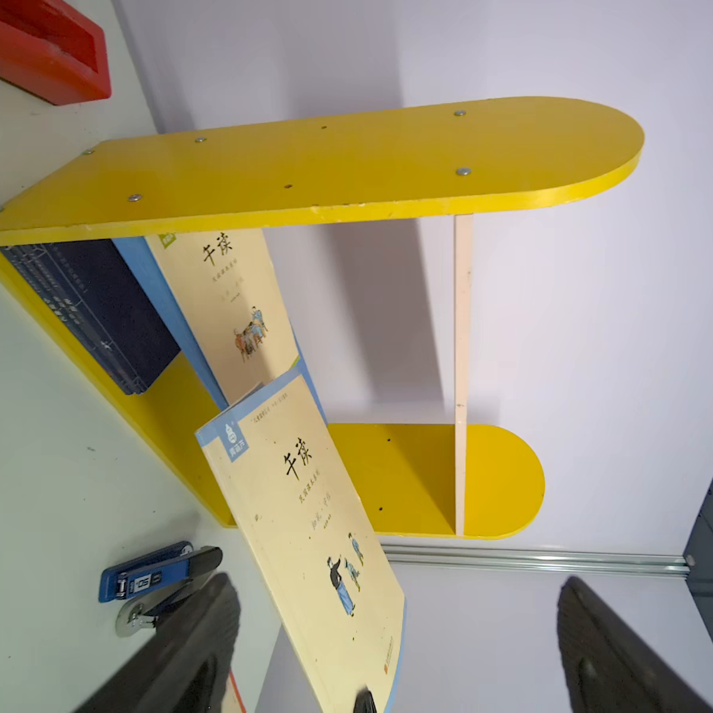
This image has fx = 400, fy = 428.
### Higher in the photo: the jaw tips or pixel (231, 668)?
The jaw tips.

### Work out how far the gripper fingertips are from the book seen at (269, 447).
Roughly 0.209 m.

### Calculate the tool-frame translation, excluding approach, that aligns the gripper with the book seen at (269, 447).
Left 0.090 m, down 0.089 m.

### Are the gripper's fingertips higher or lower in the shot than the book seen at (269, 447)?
Lower.

